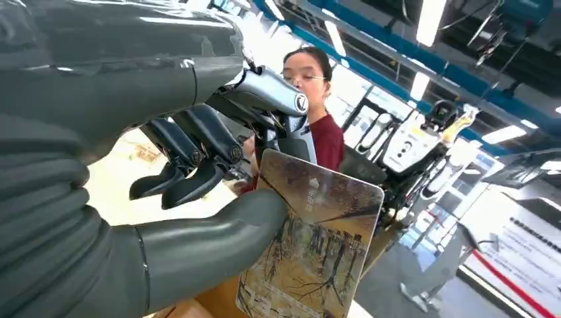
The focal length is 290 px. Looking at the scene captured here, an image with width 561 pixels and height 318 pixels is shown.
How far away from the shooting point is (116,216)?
0.445 meters

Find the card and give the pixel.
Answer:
(311, 245)

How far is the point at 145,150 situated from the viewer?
0.656m
